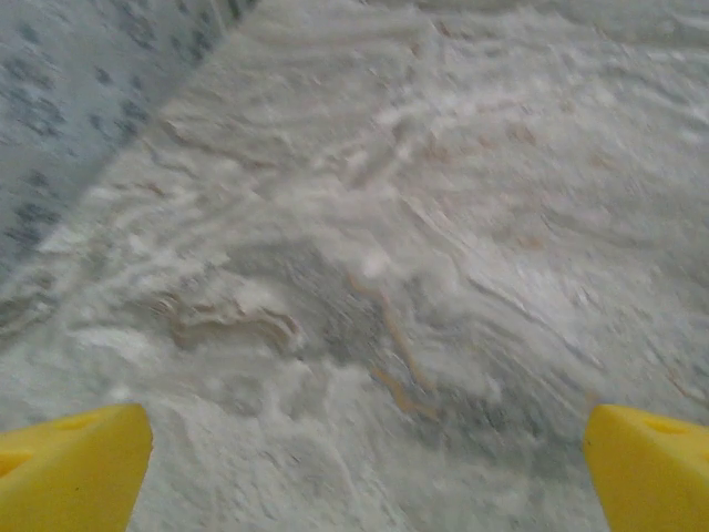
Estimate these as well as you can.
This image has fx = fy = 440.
<question>Need to know how much deeper the spot at (397, 307) is than the spot at (599, 420). (Unit: centimeters)</question>
<answer>8.6 cm</answer>
<question>Which is further off, the spot at (149, 280) or the spot at (221, 474)?</question>
<answer>The spot at (149, 280)</answer>
<question>Camera distance of the spot at (653, 28) in centimeters?</question>
<answer>27.0 cm</answer>
